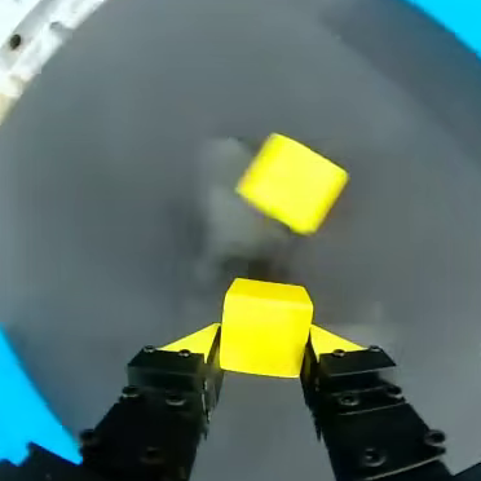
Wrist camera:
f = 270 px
[request] The loose yellow cube width, in metres?
[reply] 0.039
[request] the depth at the loose yellow cube, in metres?
[reply] 0.107
